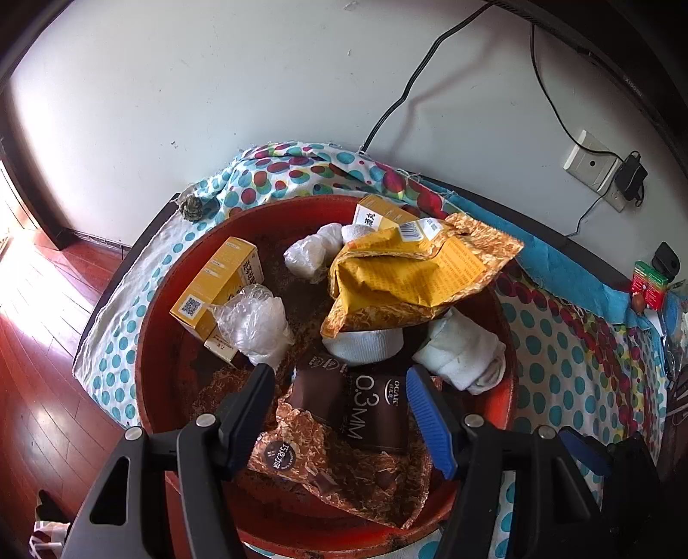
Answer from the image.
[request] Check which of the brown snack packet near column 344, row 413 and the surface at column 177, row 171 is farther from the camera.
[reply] the surface at column 177, row 171
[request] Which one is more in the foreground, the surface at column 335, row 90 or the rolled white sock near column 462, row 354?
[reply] the rolled white sock near column 462, row 354
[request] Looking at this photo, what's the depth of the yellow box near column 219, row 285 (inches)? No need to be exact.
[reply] 7in
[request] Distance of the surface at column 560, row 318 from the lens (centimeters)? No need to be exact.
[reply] 26cm
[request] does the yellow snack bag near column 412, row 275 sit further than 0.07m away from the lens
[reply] yep
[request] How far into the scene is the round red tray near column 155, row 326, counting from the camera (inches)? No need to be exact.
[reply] 7in
